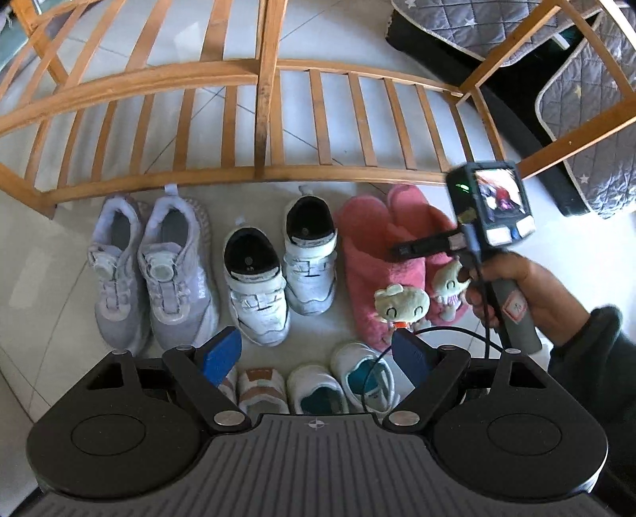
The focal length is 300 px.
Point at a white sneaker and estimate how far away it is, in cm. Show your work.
Pixel: (310, 232)
Endpoints: (310, 195), (310, 315)
Size in the image = 315 − 195 = 120 px
Physical size ≈ 14.2 cm
Distance = focal length × physical size ÷ size in the image = 300 × 14.2 ÷ 120 = 35.5 cm
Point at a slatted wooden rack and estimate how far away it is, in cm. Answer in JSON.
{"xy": [140, 85], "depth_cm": 16.2}
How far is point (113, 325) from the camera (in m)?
0.29
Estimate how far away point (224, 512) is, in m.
0.03
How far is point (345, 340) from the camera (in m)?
0.38
